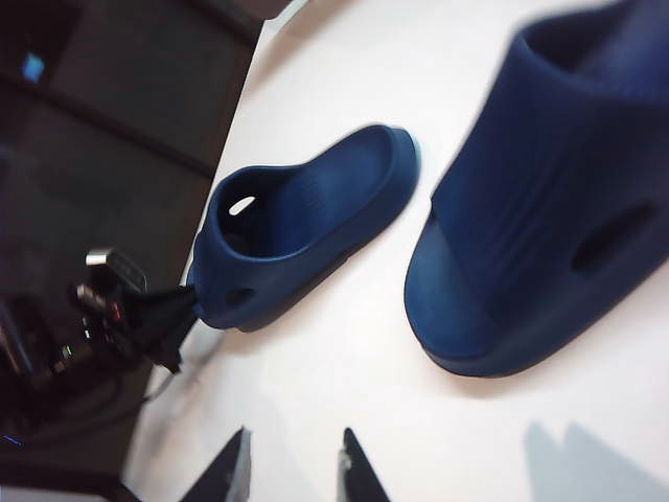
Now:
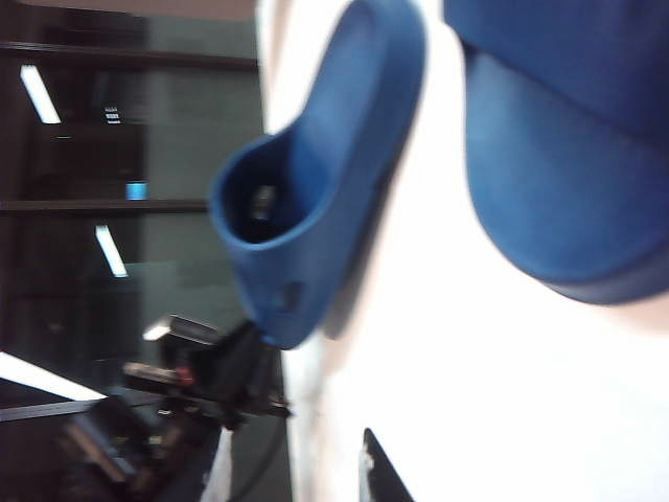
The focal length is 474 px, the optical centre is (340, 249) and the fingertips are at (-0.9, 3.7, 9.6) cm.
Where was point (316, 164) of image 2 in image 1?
[301, 212]
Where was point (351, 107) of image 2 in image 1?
[348, 192]
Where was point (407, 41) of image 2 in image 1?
[404, 182]
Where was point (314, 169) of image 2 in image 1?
[297, 215]
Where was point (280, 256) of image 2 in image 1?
[251, 269]
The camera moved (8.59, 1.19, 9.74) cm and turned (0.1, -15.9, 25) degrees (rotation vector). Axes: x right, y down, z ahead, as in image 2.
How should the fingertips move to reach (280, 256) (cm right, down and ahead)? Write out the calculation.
Same point in image 1: (251, 269)
Lens distortion: small
Corrected for the turn = (251, 269) rotated by (-0.1, 15.9, -25) degrees = (396, 277)
Disparity in x = 396 - 280 = 116 px
Pixels from centre = 396 - 340 = 56 px
Depth = (focal length * move right - pixels from centre * move ahead) / disparity = (474 * 8.59 - 56 * 9.74) / 116 = (4071.66 - 545.44) / 116 = 3526.22 / 116 = 30.4 cm
Right of the camera = (x - centre x) * depth / focal length = (280 - 340) * 30.4 / 474 = -3.8 cm
Down from the camera = (y - centre y) * depth / focal length = (256 - 249) * 30.4 / 474 = 0.4 cm
Offset = (right, down, depth) - fingertips = (-3.8, 0.4, 30.4) - (-0.9, 3.7, 9.6) = (-2.9, -3.3, 20.8) cm
Would closing now pinch that exact spot? no
